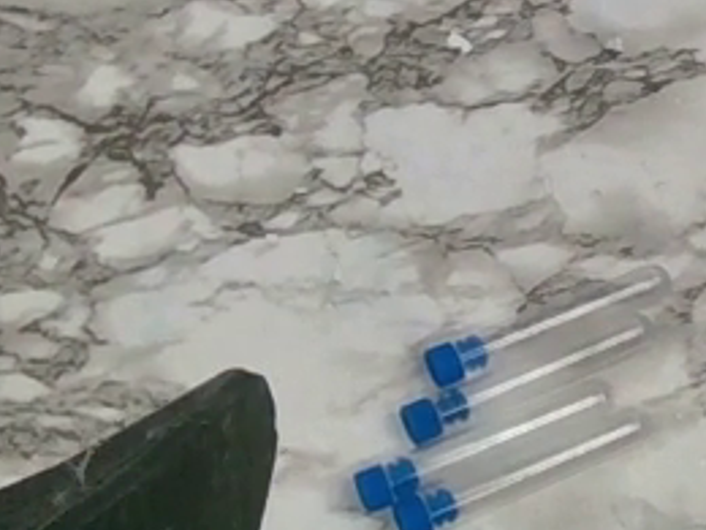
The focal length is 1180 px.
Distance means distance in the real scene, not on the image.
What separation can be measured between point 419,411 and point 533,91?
117mm

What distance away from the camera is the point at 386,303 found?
37.5 cm

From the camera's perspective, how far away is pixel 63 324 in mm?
369

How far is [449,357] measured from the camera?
36.2 cm

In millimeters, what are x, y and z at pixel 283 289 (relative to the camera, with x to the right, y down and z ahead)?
(-19, 7, 375)

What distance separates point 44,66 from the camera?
15.26 inches

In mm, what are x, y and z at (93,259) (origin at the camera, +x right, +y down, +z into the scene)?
(-73, -2, 374)

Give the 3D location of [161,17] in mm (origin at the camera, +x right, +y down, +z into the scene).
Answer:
(-58, -78, 394)

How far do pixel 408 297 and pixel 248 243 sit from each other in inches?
2.02

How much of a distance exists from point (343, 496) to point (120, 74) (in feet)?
0.482

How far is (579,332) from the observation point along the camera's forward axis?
1.221 feet

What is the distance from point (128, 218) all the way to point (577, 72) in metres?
0.152

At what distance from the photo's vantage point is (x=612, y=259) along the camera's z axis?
384 mm

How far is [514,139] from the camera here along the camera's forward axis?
0.392 m

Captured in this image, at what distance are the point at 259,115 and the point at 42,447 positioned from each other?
117 mm

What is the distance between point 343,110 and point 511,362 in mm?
98

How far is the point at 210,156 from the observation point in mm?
384

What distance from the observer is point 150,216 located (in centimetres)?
37.8
